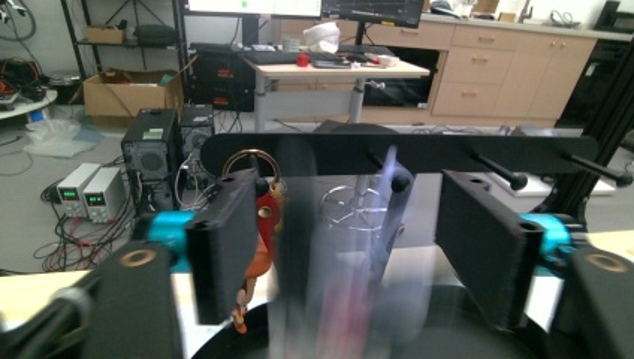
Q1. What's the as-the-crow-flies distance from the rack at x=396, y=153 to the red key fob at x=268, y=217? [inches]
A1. Looks like 3.2 in.

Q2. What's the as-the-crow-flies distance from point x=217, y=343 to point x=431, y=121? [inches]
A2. Looks like 110.1 in.

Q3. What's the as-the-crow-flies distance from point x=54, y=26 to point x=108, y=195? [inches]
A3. Looks like 73.9 in.

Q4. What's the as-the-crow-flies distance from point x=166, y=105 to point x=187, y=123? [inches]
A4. Looks like 30.6 in.

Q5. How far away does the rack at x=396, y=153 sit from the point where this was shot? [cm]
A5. Approximately 18.5 cm.

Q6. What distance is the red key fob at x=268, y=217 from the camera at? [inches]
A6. The depth is 7.1 in.

